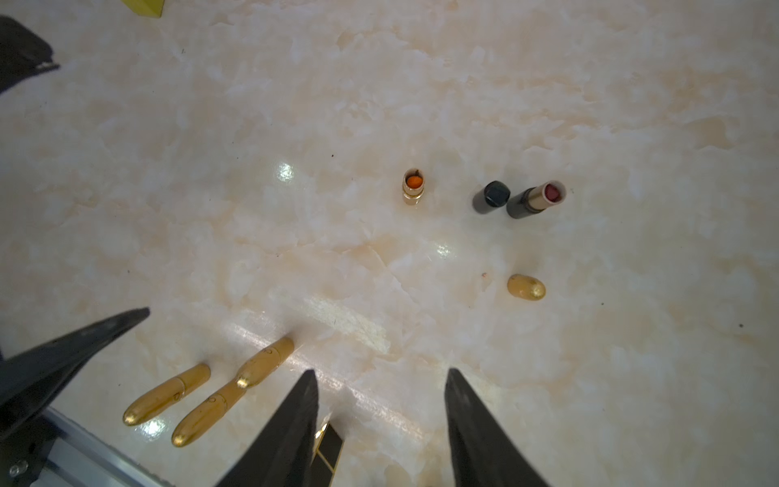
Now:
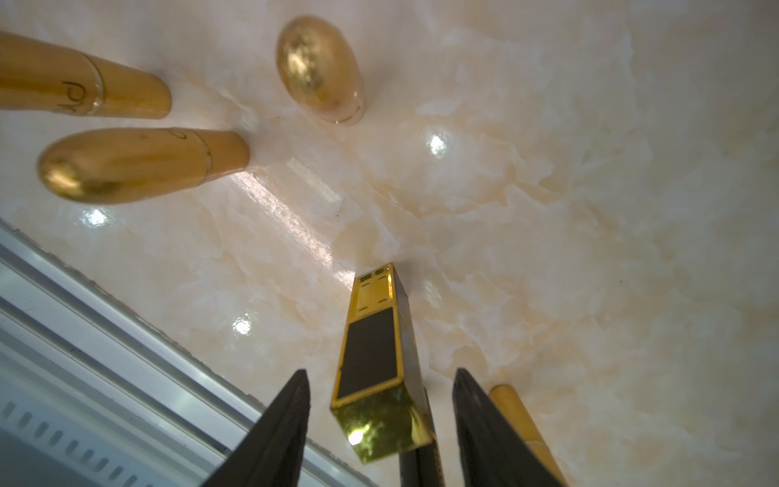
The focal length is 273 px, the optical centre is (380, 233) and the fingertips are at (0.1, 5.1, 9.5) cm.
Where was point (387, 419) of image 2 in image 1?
out of view
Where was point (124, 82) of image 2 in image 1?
[192, 377]
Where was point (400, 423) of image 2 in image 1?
out of view
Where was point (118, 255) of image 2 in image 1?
[187, 462]
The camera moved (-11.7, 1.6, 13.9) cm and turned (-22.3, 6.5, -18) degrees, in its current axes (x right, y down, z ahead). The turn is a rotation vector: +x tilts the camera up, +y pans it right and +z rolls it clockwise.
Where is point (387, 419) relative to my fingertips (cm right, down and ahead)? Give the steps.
In image 1: out of view, so can't triangulate
Depth ≈ 7.5 cm
Right of the camera ≈ 0.2 cm
Down from the camera ≈ 4.8 cm
From the fingertips = (right, down, depth) - fingertips = (0.2, 4.8, 7.5) - (0.1, 5.1, 9.5) = (0.1, -0.3, -2.0) cm
Between the fingers? maybe
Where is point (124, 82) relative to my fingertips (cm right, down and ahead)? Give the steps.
In image 1: (192, 377)
Lens distortion: small, but non-square pixels can throw off triangulation
Depth ≈ 10.0 cm
Right of the camera ≈ -9.4 cm
Down from the camera ≈ -5.2 cm
From the fingertips = (right, down, depth) - fingertips = (-9.4, -5.2, 10.0) - (0.1, 5.1, 9.5) = (-9.5, -10.3, 0.5) cm
Between the fingers? no
